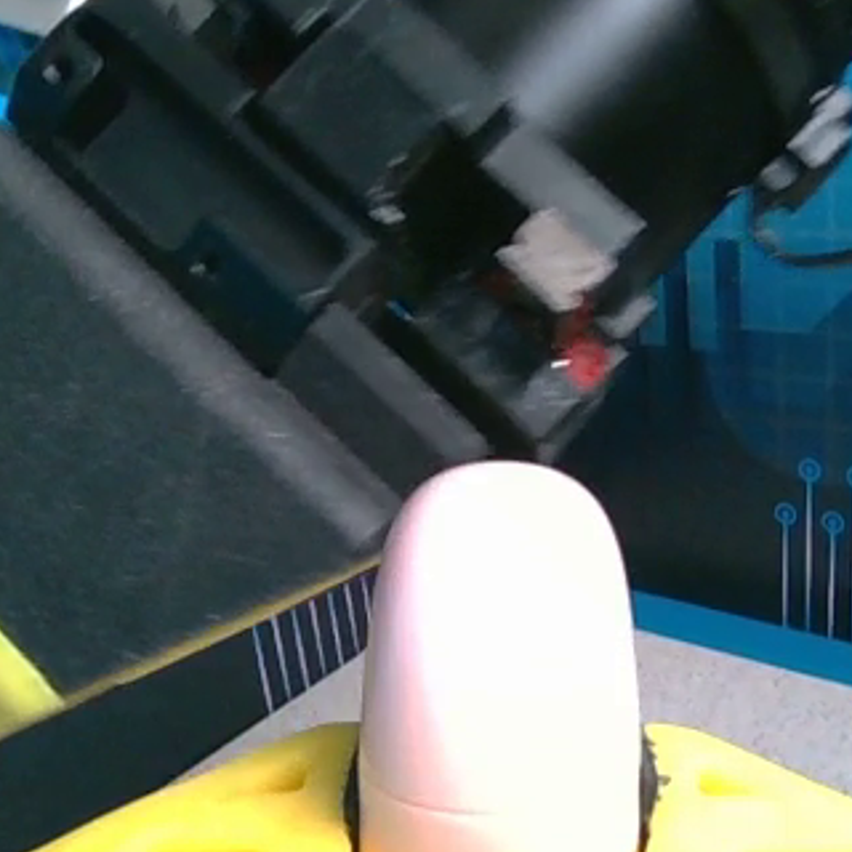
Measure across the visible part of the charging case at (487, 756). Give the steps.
Real size ≈ 2.0 cm
Edges: (358, 756), (645, 756)
Size in the image = 645 − 358 = 287 px
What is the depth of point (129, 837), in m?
0.068
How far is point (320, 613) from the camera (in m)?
0.790
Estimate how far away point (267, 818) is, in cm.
7.1
